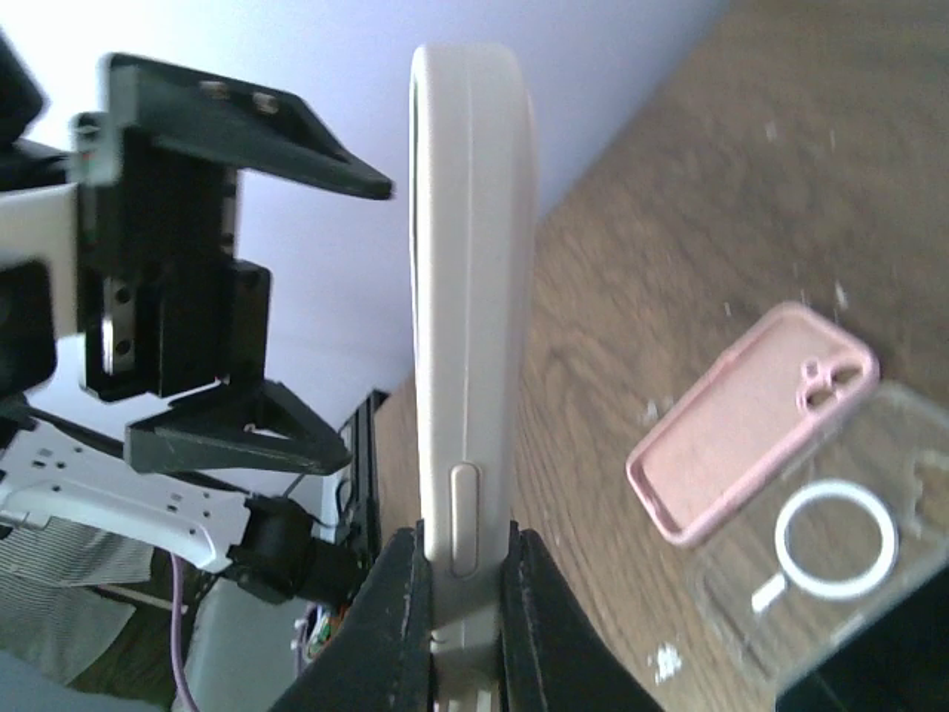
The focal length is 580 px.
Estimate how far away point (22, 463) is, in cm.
44.0
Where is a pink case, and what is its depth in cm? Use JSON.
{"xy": [795, 371], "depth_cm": 33.8}
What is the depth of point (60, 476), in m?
0.452
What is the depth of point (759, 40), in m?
0.525
